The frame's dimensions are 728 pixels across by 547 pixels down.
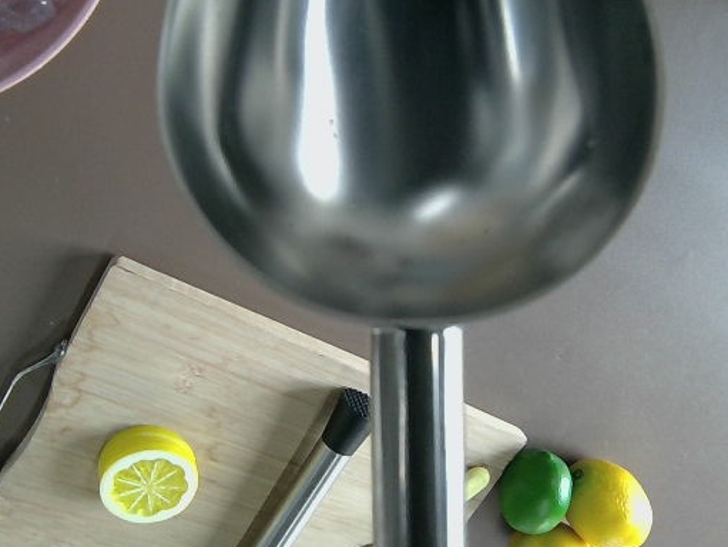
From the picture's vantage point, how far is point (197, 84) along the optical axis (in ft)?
0.47

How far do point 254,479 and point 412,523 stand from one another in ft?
1.23

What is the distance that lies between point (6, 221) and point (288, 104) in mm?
285

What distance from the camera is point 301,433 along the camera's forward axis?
0.45m

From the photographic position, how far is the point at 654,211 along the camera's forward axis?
470 millimetres

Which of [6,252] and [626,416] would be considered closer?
[6,252]

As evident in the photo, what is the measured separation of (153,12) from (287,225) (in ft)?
0.84

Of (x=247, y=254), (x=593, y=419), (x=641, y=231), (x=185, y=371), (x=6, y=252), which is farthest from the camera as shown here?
(x=593, y=419)

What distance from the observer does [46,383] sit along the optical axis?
400 mm

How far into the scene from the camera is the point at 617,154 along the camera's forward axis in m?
0.17

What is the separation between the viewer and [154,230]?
383 mm

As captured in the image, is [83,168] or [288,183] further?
[83,168]

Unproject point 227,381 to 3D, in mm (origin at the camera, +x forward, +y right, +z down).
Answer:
(415, -86, 68)

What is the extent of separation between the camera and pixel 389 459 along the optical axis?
10.1 centimetres

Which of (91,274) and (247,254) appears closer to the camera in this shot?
(247,254)

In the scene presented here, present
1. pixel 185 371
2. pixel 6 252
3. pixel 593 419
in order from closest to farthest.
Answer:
pixel 6 252, pixel 185 371, pixel 593 419

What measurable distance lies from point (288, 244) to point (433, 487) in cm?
5.7

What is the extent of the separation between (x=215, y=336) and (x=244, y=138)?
0.914 ft

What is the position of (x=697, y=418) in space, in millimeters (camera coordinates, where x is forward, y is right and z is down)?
(567, 286, 124)

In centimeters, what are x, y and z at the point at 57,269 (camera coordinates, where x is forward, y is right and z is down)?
(37.7, -17.6, -0.2)

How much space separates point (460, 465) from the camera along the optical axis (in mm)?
102

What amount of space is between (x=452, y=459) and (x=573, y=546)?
483 millimetres

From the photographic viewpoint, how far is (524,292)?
0.15 metres
